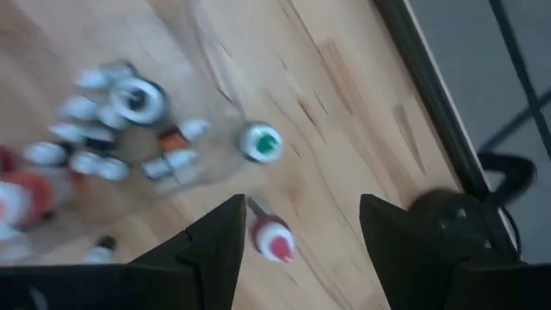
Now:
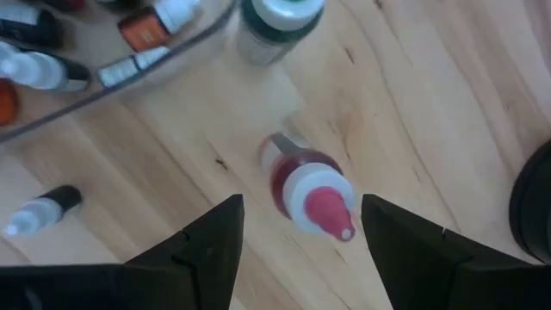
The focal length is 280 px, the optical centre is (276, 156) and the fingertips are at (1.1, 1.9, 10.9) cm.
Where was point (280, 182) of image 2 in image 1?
[255, 233]
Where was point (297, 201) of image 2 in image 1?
[264, 244]
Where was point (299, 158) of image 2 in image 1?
[265, 219]
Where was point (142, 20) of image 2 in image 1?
[171, 135]
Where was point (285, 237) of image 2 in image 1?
[253, 267]
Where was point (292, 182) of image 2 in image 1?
[262, 234]
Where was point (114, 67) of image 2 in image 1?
[152, 163]
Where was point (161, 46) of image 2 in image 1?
[183, 150]
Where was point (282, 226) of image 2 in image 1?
[255, 260]
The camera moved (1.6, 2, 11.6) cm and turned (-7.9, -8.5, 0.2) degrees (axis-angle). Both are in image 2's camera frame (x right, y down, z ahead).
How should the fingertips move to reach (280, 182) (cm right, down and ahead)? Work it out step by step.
Same point in image 1: (255, 233)
Lens distortion: small
Corrected for the turn = (255, 233) rotated by (7.9, 8.5, -0.2) degrees = (297, 193)
Shift in x = 297 - 280 = 17 px
Pixels from centre = 297 - 276 = 21 px
Depth = (focal length * move right - pixels from centre * move ahead) / shift = (280 * 1.6 - 21 * 11.6) / 17 = (448 - 243.6) / 17 = 204.4 / 17 = 12.0 cm
Right of the camera = (x - centre x) * depth / focal length = (280 - 276) * 12.0 / 280 = 0.2 cm
Down from the camera = (y - centre y) * depth / focal length = (182 - 156) * 12.0 / 280 = 1.1 cm
From the fingertips = (right, down, depth) - fingertips = (0.2, 1.1, 12.0) - (1.1, 1.9, 10.9) = (-0.9, -0.8, 1.1) cm
Between the fingers? maybe
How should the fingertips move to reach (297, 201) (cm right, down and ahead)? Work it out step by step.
Same point in image 1: (264, 244)
Lens distortion: small
Corrected for the turn = (264, 244) rotated by (7.9, 8.5, -0.2) degrees = (306, 203)
Shift in x = 306 - 297 = 9 px, too small to triangulate
Depth ~ 11.2 cm
Right of the camera = (x - centre x) * depth / focal length = (297 - 276) * 11.2 / 280 = 0.8 cm
Down from the camera = (y - centre y) * depth / focal length = (201 - 156) * 11.2 / 280 = 1.8 cm
From the fingertips = (right, down, depth) - fingertips = (0.8, 1.8, 11.2) - (1.1, 1.9, 10.9) = (-0.3, -0.1, 0.3) cm
Between the fingers? yes
